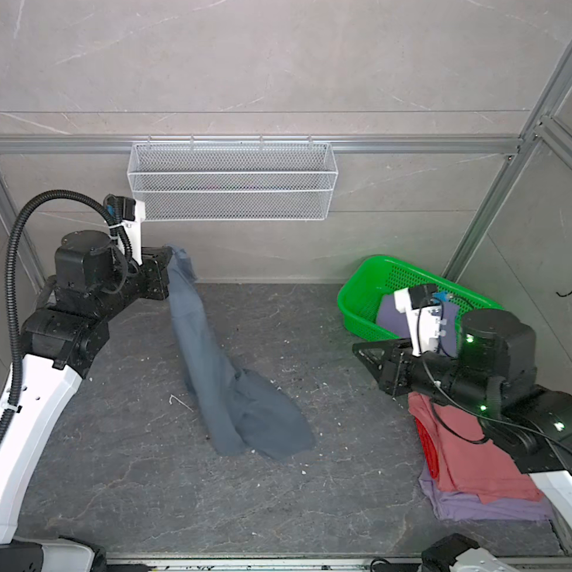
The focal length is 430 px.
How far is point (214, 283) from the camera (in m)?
1.22
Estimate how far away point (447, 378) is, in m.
0.53
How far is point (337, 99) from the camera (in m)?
0.87
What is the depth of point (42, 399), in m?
0.44
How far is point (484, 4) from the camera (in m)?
0.76
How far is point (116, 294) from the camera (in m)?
0.56
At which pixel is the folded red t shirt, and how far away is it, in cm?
(426, 436), 88.8 cm
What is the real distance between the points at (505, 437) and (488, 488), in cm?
46.3
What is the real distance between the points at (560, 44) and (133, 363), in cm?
109.7
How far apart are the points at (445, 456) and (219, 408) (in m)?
0.45
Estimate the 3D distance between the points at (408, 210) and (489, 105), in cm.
26.7
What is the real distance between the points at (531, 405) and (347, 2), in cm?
71.3
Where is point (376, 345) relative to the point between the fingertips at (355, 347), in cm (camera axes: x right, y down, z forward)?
1.3, -0.6, -5.4
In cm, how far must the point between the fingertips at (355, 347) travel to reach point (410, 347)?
10.8
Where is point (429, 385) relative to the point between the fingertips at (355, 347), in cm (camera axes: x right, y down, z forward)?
5.7, 4.0, -11.6
